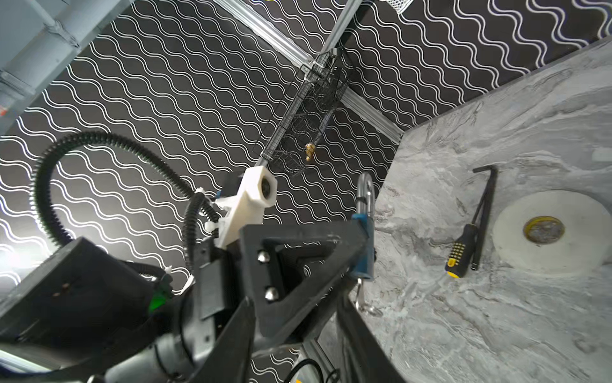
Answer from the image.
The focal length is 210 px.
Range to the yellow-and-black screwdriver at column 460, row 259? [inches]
Roughly 14.1 in from the viewpoint.

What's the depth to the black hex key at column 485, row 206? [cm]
38.5 cm.

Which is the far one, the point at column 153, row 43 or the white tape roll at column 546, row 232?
The point at column 153, row 43 is farther.

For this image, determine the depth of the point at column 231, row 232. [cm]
It's about 17.1 cm away.

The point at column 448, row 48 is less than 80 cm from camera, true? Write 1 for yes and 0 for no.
1

